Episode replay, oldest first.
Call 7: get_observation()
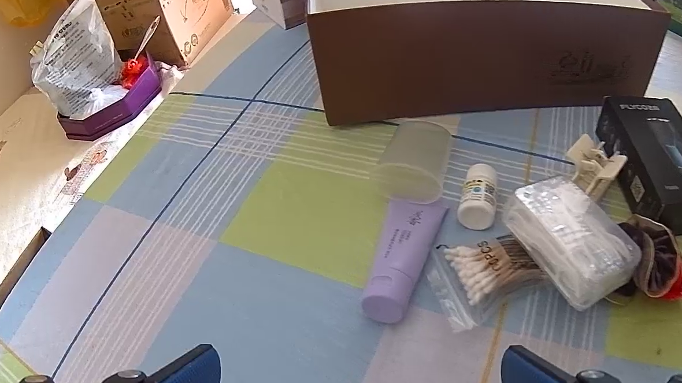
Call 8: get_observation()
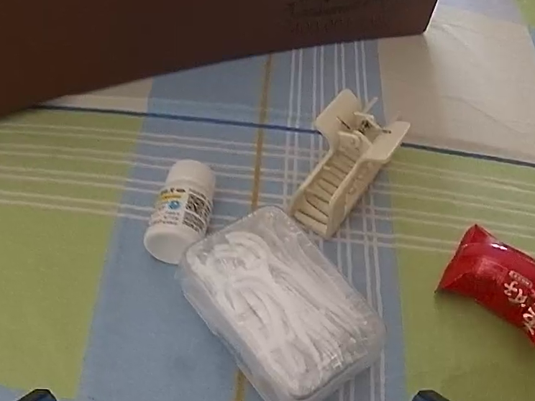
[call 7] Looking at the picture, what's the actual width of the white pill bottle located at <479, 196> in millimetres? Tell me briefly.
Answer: I'd put it at 27 mm.
